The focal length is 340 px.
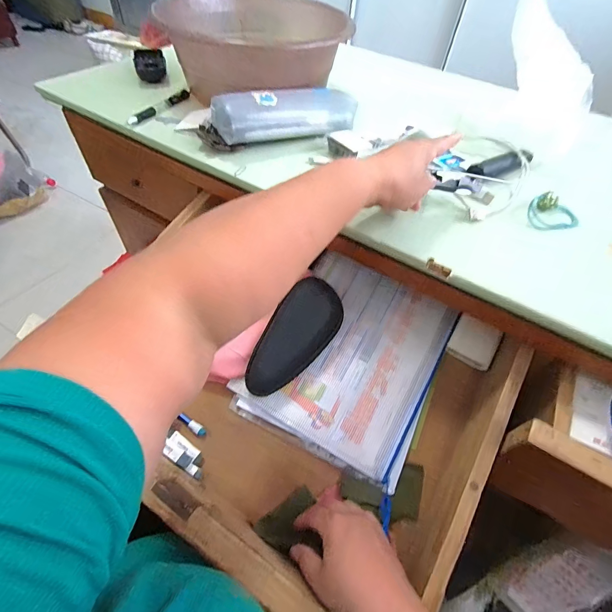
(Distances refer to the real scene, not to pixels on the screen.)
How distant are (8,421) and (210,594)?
0.736 ft

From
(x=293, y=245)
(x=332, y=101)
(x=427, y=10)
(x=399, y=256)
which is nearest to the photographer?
(x=293, y=245)

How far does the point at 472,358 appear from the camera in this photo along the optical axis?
469 mm

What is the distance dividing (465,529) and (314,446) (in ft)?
0.614

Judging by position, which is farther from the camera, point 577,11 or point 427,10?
point 427,10

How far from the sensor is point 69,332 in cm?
19.2

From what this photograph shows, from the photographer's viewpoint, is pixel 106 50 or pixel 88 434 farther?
pixel 106 50

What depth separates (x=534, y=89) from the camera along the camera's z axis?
52.6 centimetres

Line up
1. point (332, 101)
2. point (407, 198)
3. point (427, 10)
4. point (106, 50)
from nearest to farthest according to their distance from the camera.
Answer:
1. point (407, 198)
2. point (332, 101)
3. point (427, 10)
4. point (106, 50)

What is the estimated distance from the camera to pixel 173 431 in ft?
1.498

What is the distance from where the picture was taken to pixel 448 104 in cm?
61.7

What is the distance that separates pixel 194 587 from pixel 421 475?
0.279 meters

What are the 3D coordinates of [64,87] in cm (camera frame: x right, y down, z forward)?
(-43.5, -39.4, 60.6)

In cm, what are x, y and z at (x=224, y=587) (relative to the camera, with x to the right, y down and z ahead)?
(-6.9, 24.1, 28.7)

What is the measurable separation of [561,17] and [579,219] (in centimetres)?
140.4

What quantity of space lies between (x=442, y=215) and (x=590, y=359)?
0.733ft

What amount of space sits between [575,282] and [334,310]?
11.14 inches

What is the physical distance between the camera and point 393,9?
1520 millimetres

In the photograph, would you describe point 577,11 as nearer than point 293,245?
No

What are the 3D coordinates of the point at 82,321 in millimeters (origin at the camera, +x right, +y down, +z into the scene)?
(-130, 9, 195)

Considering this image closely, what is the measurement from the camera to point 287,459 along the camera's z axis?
44.2 centimetres

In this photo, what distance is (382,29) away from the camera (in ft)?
5.219

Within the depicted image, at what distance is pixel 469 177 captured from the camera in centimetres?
41.2
